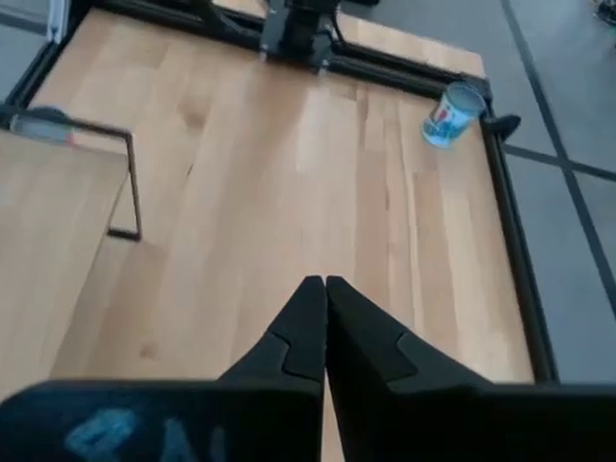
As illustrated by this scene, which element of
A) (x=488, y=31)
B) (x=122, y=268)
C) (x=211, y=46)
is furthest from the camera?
(x=488, y=31)

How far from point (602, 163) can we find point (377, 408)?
9.261 ft

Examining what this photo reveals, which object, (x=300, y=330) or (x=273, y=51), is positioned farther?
(x=273, y=51)

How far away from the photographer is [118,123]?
0.56 m

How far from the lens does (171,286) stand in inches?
18.38

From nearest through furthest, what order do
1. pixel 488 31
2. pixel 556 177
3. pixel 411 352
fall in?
pixel 411 352 < pixel 556 177 < pixel 488 31

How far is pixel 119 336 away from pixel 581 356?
179.1cm

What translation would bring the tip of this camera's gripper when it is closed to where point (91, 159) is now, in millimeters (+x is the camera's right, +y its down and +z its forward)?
(-195, -81, 243)

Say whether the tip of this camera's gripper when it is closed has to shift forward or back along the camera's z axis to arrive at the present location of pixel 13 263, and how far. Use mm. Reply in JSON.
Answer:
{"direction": "forward", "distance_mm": 182}

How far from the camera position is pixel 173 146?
0.57 metres

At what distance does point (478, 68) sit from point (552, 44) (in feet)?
8.62

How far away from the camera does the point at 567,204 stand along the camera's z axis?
6.865ft

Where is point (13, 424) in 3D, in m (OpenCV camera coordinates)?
(-0.024, 0.016, 0.032)

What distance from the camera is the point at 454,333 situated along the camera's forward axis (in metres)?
0.54

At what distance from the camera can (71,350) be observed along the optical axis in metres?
0.40

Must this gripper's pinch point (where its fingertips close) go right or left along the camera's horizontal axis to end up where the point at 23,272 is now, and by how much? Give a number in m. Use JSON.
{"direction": "left", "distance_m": 0.213}

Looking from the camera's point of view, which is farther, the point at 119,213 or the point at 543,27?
the point at 543,27

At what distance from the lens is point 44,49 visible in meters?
0.58

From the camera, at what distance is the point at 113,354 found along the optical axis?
1.356 feet

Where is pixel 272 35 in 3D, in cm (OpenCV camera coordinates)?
(-6.2, -33.8, 70.8)

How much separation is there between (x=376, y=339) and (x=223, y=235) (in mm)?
463

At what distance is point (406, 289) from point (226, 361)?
253 millimetres

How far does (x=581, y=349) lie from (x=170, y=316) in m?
1.76

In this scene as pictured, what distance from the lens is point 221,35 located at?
69.8cm

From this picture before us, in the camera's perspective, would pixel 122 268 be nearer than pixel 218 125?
Yes

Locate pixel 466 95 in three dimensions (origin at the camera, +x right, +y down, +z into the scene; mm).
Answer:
(251, -216, 675)

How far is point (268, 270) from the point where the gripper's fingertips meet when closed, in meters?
0.41
